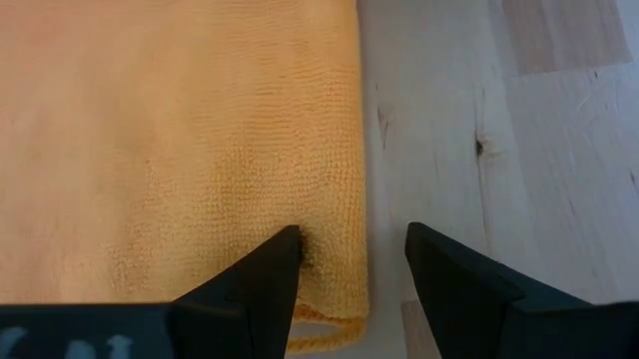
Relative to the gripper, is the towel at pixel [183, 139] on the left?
yes
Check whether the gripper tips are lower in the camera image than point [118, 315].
No.
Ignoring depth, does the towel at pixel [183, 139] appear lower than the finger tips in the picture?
No.
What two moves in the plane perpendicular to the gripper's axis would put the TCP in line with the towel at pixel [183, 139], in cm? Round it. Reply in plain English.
It's 6 cm left and 3 cm up.
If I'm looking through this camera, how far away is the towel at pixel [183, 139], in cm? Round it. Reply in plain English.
Around 12 cm.
